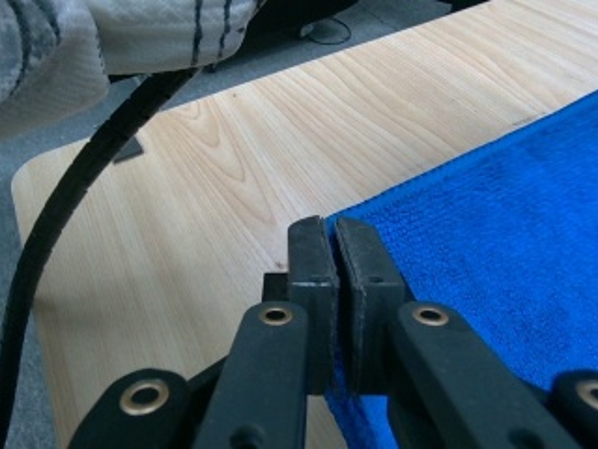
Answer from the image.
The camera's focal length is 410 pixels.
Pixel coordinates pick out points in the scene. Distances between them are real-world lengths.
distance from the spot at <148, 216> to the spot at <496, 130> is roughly 23.2cm
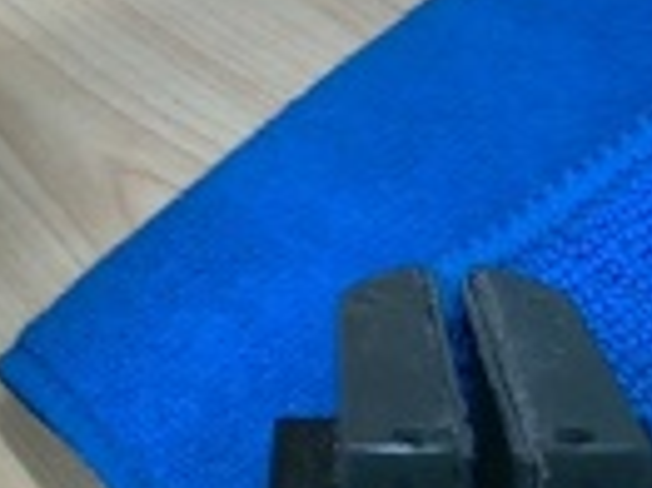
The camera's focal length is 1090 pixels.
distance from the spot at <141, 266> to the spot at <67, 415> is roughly 2.9cm
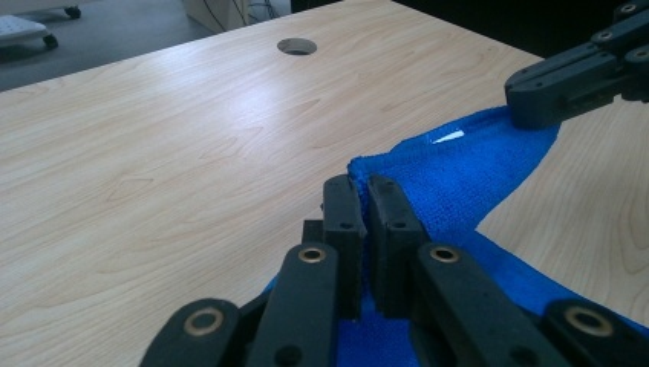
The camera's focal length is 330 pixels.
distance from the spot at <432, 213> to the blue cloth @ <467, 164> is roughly 3.5cm
